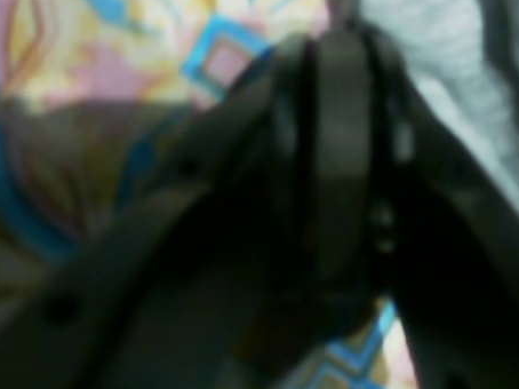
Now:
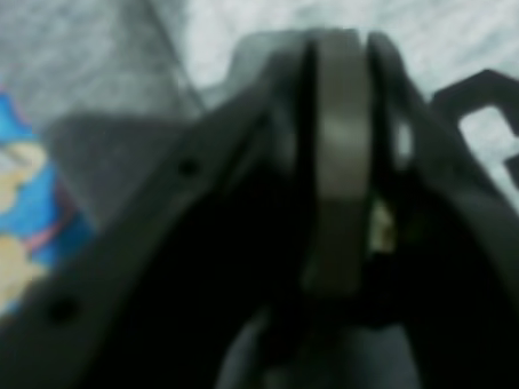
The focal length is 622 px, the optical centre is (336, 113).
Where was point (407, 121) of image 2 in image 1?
on the gripper
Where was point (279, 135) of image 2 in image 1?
on the gripper
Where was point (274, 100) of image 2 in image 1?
on the gripper
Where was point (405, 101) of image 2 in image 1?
on the gripper
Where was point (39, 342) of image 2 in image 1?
on the gripper
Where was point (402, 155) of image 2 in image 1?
on the gripper
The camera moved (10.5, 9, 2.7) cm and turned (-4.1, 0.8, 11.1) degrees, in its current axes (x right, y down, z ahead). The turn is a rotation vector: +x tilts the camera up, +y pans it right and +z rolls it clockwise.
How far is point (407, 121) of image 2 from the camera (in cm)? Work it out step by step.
Match in image 1: it moves with the camera, so can't triangulate
Depth ~ 9.4 cm
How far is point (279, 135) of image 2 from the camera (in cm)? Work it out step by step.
Match in image 1: it moves with the camera, so can't triangulate
Depth ~ 9.4 cm
